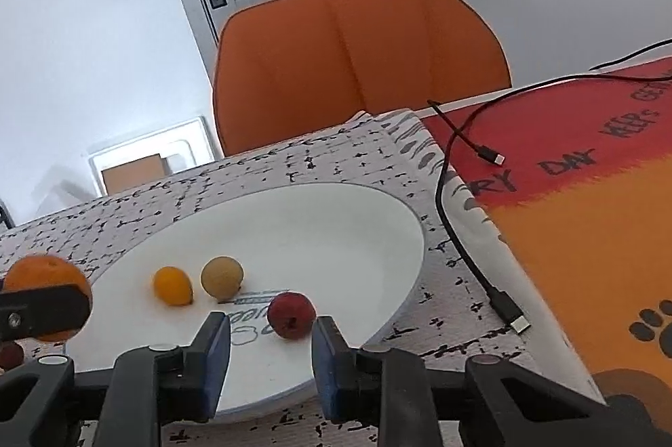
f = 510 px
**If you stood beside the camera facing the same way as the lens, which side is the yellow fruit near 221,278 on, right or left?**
left

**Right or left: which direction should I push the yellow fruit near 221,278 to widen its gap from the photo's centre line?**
left

